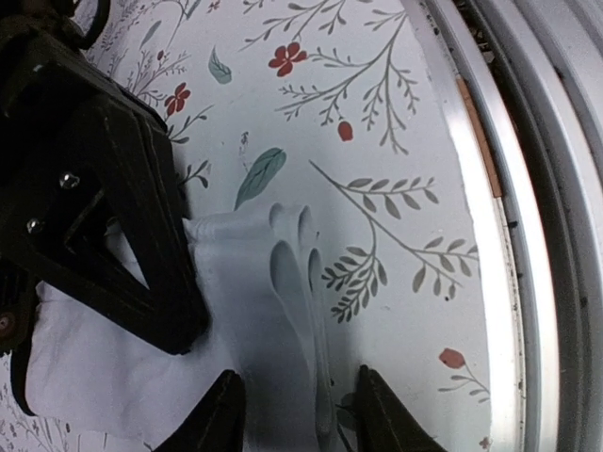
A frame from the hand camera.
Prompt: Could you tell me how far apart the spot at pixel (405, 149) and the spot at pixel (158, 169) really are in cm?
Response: 8.4

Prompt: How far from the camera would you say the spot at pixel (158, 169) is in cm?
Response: 9.7

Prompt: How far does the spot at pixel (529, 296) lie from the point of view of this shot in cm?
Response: 9.8

